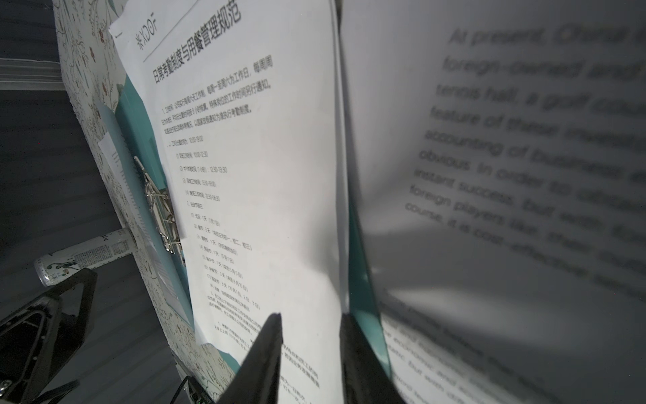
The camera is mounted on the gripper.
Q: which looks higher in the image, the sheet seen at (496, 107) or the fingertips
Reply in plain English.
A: In the image, the sheet seen at (496, 107) appears higher than the fingertips.
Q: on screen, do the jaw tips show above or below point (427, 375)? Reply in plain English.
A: In the picture, the jaw tips are above point (427, 375).
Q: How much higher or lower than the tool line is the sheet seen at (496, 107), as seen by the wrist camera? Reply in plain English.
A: Jog 8.1 cm up.
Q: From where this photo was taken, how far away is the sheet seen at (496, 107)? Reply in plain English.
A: About 5.3 cm from the camera.
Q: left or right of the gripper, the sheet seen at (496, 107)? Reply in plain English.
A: From what I can see, right.
